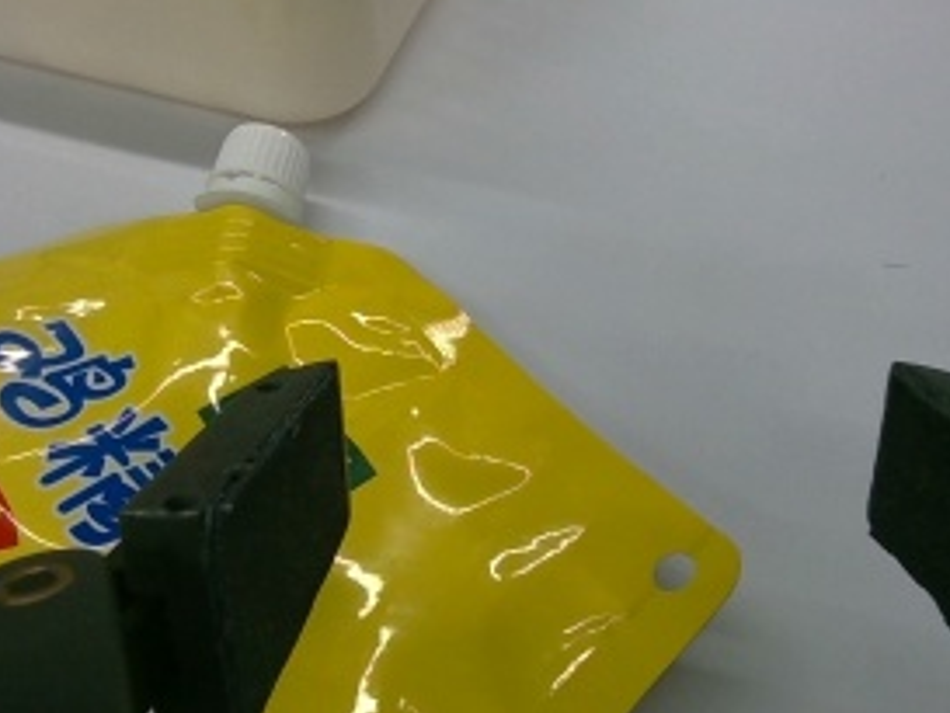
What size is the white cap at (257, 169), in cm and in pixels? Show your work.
Actual span ≈ 1.9 cm
Opposite edges: (216, 163), (309, 177)
Span in pixels = √((309 − 216)² + (177 − 163)²) = 94 px
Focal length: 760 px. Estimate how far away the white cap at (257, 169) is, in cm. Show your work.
Distance from the camera = focal length × actual span ÷ span in pixels = 760 × 1.9 ÷ 94 = 15.4 cm
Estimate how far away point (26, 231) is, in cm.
17.0
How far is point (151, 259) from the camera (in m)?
0.153
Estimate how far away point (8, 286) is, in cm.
14.5
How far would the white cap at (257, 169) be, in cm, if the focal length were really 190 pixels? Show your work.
Distance from the camera = focal length × actual span ÷ span in pixels = 190 × 1.9 ÷ 94 = 3.8 cm
